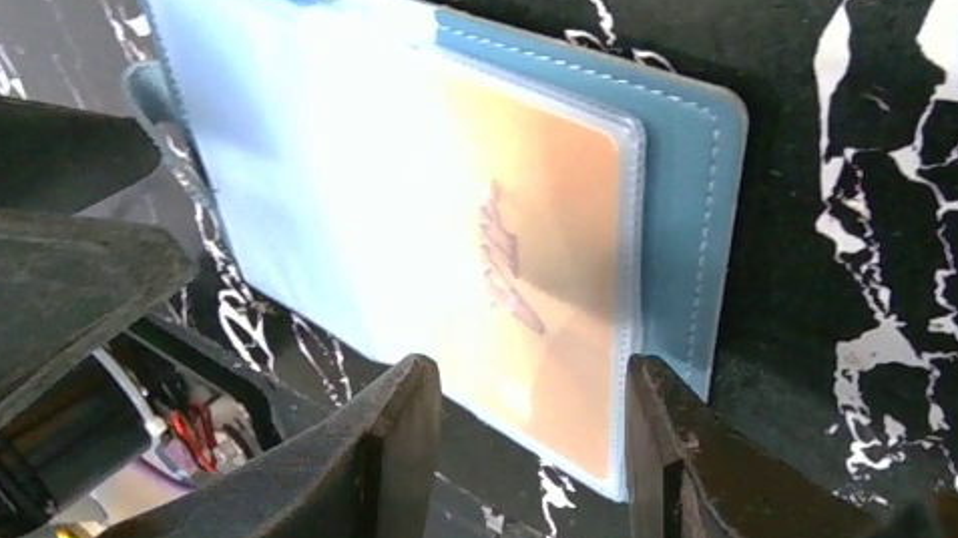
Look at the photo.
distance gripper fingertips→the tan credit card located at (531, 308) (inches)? 1in
